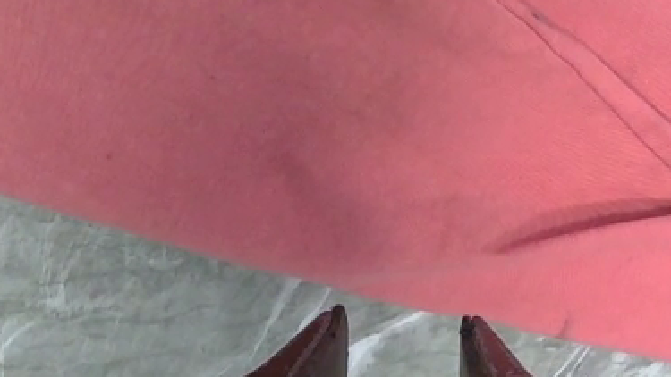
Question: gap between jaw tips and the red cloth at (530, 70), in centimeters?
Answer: 11.6

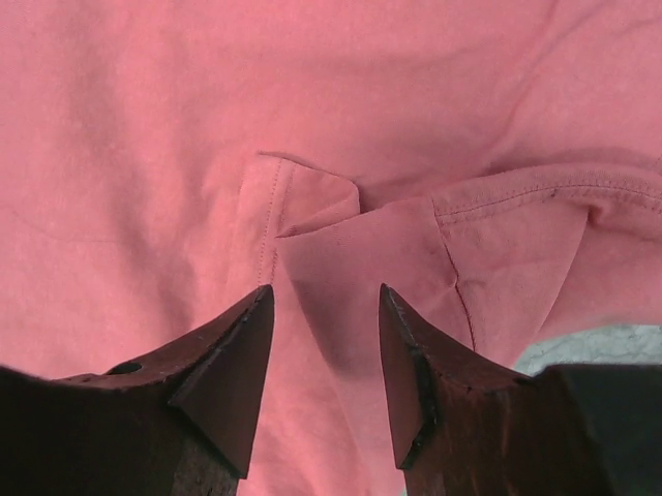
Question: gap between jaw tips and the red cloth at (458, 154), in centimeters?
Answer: 9.3

